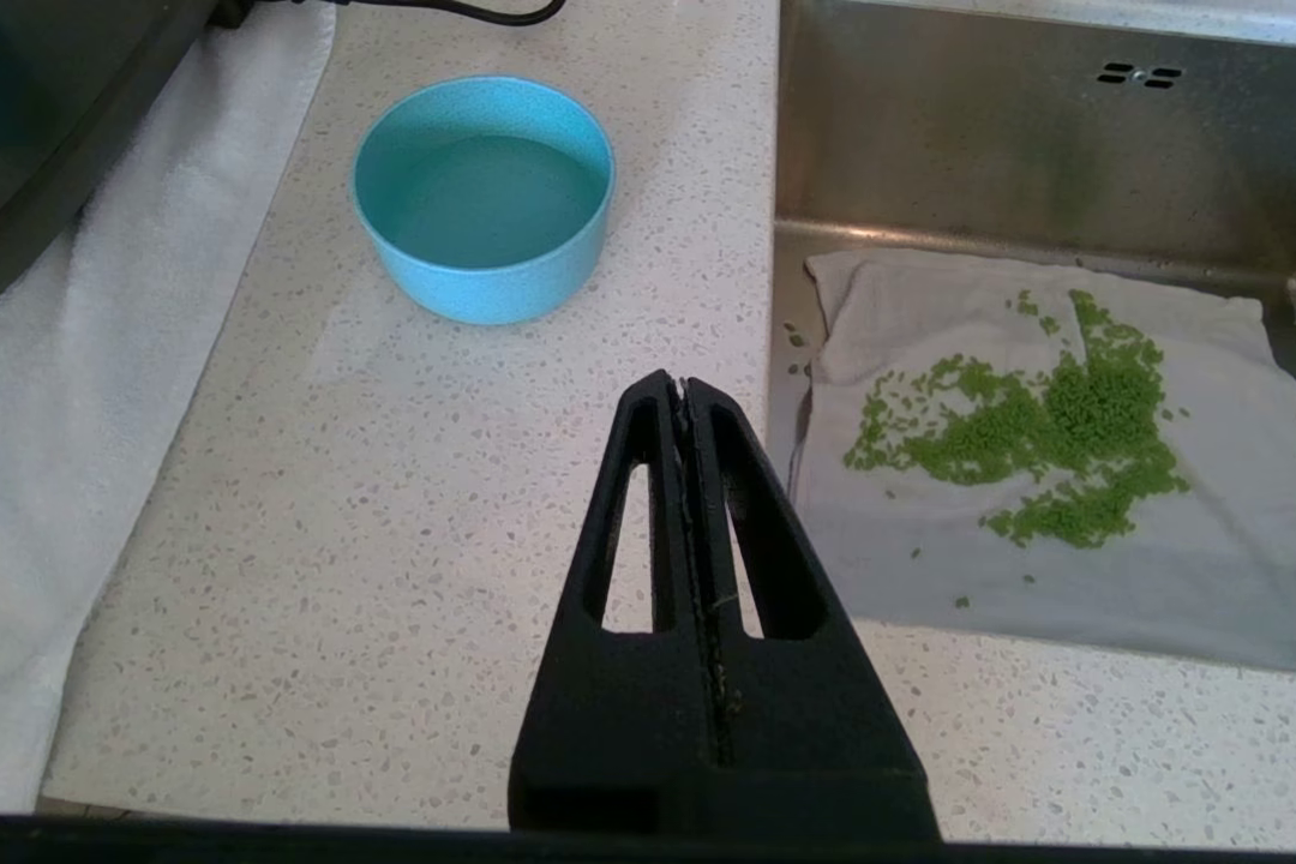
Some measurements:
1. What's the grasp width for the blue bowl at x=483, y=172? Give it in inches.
4.5 in.
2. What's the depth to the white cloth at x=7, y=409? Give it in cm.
32.6 cm.
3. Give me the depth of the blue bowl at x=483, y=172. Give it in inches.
14.9 in.
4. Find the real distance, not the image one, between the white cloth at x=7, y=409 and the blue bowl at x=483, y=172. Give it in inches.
9.2 in.
